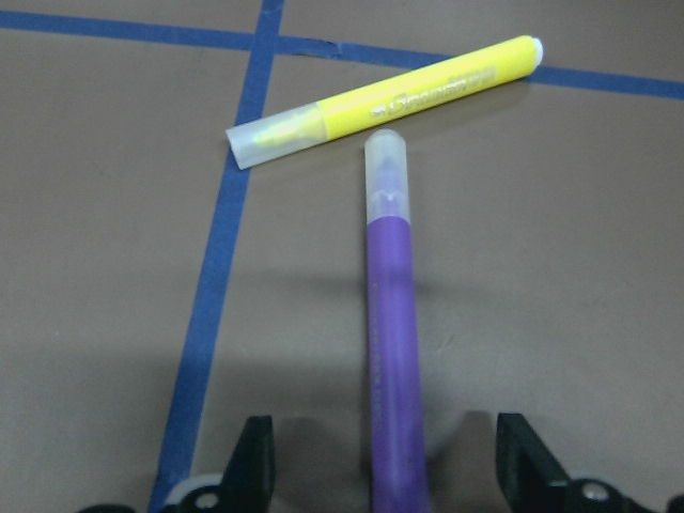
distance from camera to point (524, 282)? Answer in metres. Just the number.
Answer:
0.176
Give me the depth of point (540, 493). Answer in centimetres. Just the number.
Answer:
11.6
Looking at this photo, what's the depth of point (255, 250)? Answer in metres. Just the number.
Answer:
0.176
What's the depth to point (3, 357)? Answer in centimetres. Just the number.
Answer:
15.8
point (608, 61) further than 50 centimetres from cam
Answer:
no
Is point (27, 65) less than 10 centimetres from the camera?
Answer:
no
